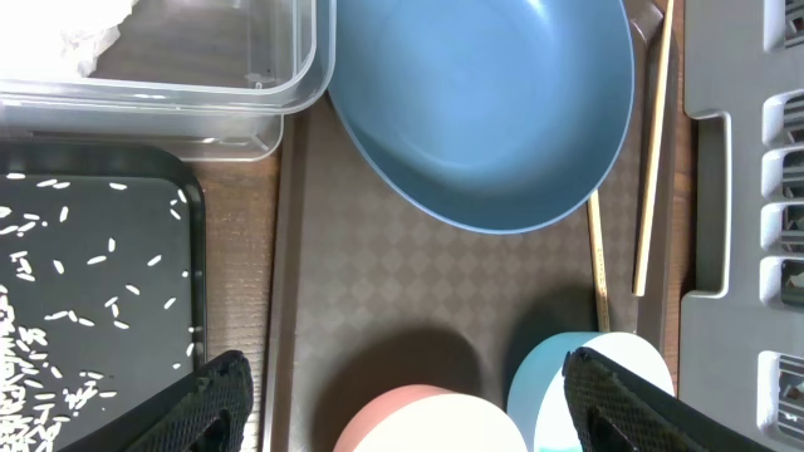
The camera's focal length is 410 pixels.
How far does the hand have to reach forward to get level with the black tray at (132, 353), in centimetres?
8.1 centimetres
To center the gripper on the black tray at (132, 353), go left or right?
Left
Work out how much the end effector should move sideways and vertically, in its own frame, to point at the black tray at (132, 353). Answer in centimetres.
Left: 13.4 centimetres, down: 7.2 centimetres
